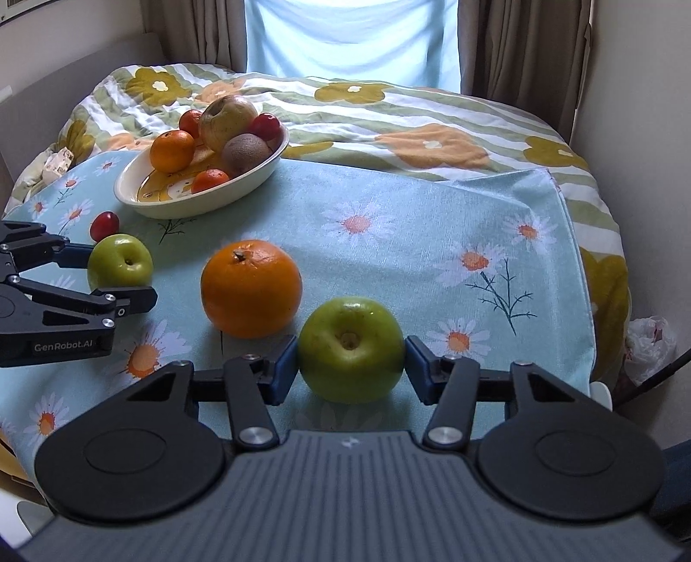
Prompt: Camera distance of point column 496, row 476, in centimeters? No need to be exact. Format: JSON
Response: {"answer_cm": 4}

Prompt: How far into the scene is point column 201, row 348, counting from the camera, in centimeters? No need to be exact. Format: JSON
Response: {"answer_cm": 18}

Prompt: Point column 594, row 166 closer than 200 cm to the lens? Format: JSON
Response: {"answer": true}

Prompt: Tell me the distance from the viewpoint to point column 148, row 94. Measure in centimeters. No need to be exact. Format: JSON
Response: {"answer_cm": 99}

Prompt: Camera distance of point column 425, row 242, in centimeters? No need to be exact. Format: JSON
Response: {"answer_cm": 24}

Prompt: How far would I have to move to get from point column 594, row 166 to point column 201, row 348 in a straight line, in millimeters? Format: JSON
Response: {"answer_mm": 1231}

